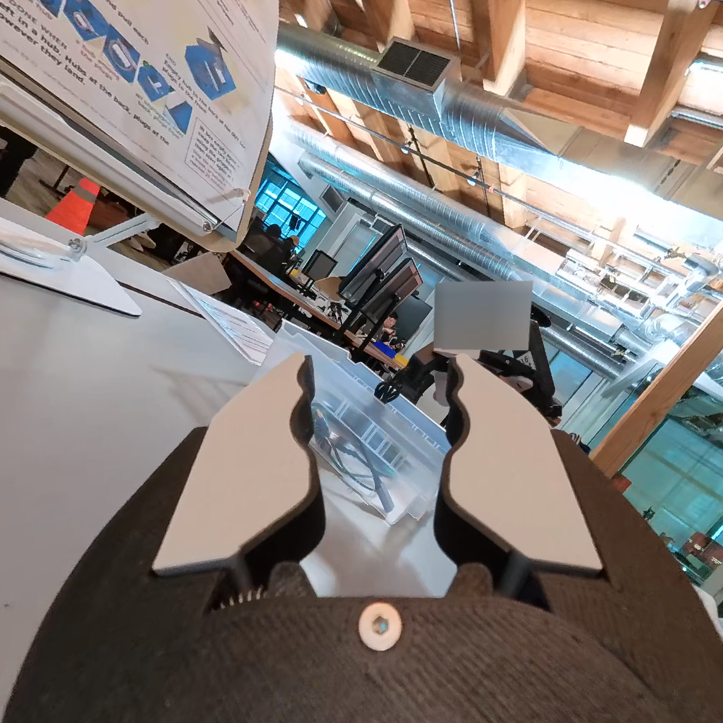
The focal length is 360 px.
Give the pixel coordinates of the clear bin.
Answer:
[375, 417]

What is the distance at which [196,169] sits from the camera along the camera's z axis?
0.43 meters

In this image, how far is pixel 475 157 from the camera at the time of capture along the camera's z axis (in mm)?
4716

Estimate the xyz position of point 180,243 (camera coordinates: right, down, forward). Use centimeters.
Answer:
(-214.9, -140.4, 463.1)

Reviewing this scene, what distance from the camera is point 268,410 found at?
9.9 centimetres

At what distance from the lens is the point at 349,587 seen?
0.26 meters

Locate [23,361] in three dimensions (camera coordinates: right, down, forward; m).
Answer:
(-0.231, 0.002, 0.267)

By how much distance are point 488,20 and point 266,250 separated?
2.58m

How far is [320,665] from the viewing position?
0.146 feet

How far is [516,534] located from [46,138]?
43.0cm

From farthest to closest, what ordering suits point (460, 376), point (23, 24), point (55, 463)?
1. point (23, 24)
2. point (55, 463)
3. point (460, 376)

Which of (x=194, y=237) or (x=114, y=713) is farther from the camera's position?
(x=194, y=237)

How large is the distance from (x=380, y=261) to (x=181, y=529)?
4.397 feet

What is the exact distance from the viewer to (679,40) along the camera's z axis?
6.221ft

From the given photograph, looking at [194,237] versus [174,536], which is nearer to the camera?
[174,536]

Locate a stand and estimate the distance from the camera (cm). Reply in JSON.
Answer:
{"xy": [144, 70], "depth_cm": 37.0}

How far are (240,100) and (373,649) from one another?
1.886 ft

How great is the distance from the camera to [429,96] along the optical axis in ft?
9.44

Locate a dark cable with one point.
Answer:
[380, 490]

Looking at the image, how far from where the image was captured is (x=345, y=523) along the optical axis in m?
0.34
